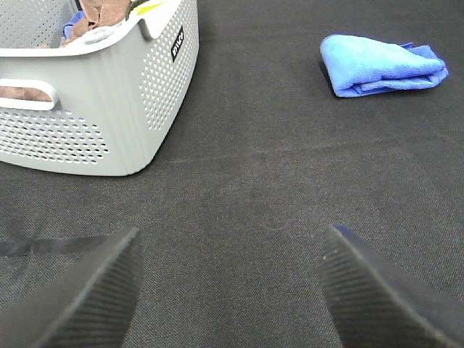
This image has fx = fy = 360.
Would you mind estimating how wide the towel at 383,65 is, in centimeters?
~7.4 cm
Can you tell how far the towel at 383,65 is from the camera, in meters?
~0.509 m
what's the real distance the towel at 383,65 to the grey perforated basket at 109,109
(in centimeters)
~37.7 cm
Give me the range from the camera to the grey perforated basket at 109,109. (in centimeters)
~36.0 cm
